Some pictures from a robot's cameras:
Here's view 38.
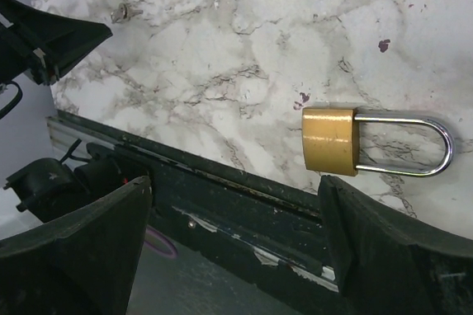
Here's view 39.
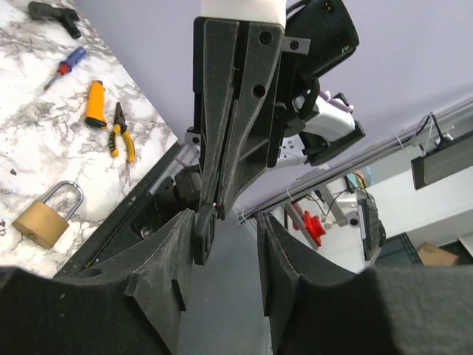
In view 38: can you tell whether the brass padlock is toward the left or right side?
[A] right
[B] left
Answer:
A
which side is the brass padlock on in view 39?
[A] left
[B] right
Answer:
A
